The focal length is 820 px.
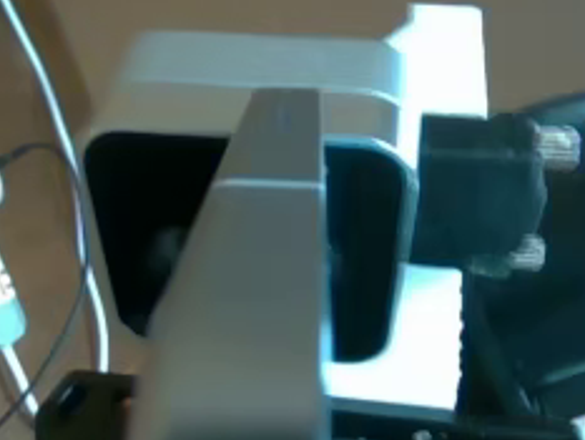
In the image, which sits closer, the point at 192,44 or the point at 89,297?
the point at 192,44

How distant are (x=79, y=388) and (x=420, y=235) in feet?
0.236

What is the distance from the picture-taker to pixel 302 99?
10.3 centimetres

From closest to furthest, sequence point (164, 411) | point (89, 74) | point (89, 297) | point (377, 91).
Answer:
point (164, 411)
point (377, 91)
point (89, 297)
point (89, 74)

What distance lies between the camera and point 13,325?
2.093 feet

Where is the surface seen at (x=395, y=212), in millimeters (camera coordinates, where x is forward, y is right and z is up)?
(109, 13, 1)

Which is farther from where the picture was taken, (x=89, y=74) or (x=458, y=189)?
(x=89, y=74)

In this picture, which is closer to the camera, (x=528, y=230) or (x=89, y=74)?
(x=528, y=230)

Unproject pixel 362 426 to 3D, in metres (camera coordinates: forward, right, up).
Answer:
(0.135, 0.012, -0.035)

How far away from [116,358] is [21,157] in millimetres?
220

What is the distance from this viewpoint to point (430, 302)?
0.476 ft

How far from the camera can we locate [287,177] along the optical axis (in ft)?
0.280

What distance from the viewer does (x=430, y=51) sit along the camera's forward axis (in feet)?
0.431

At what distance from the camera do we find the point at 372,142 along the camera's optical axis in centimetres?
10.4

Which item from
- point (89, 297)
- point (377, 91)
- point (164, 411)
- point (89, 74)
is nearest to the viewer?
point (164, 411)

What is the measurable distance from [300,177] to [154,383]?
0.033 metres

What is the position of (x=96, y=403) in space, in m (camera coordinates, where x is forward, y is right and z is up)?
(0.147, -0.036, -0.034)

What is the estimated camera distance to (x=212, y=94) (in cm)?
10.8

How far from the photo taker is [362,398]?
0.143 metres

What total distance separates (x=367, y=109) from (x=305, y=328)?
4.9cm

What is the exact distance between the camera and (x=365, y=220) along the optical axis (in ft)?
0.363

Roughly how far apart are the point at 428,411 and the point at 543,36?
825 millimetres
